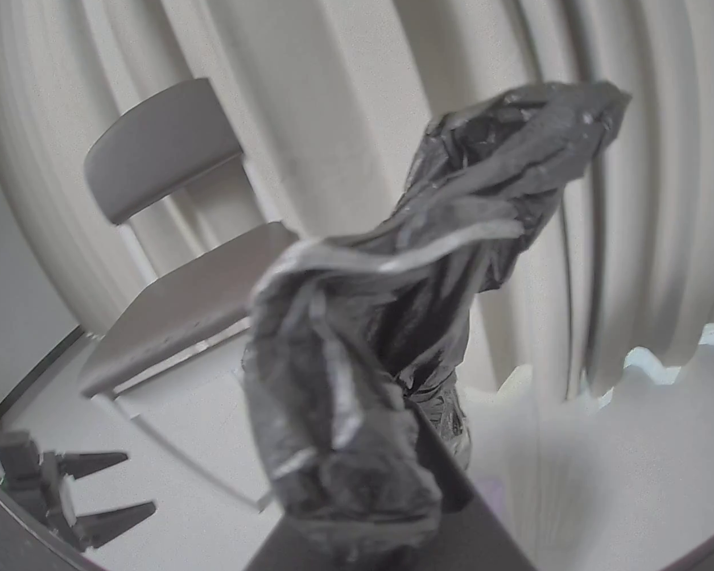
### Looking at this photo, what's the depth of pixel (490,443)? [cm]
49.4 centimeters

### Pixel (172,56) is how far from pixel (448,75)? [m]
0.639 meters

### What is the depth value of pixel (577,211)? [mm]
265 millimeters

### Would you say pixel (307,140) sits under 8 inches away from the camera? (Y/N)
N

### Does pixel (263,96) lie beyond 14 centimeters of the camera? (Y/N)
Y

